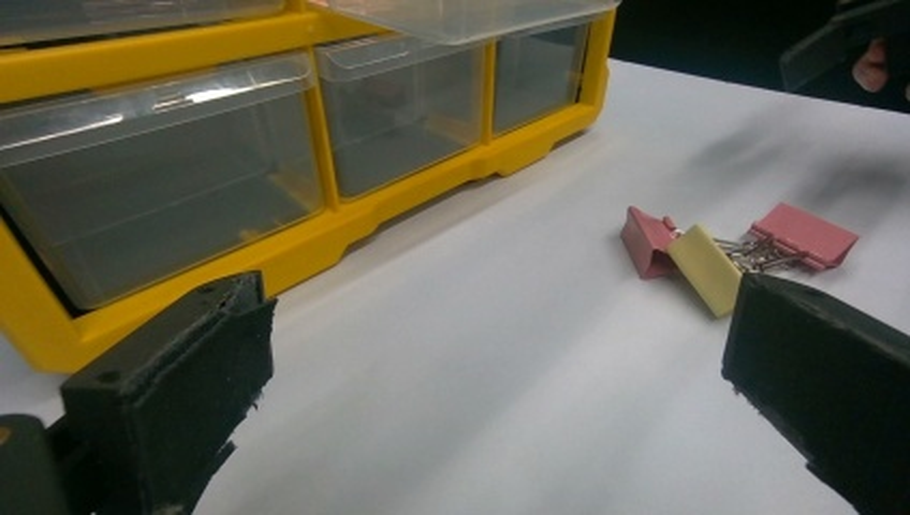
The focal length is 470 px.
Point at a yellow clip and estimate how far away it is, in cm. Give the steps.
Location: (702, 262)
Opposite edges: (691, 284), (727, 257)
Size in pixels = √((727 − 691)² + (284 − 257)²) = 45 px
Real size ≈ 2.0 cm
Distance = focal length × real size ÷ size in pixels = 470 × 2.0 ÷ 45 = 20.9 cm
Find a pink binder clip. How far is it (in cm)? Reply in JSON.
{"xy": [649, 232], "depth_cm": 24.6}
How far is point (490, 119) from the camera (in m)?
0.307
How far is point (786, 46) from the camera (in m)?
0.484
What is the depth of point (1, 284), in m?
0.154
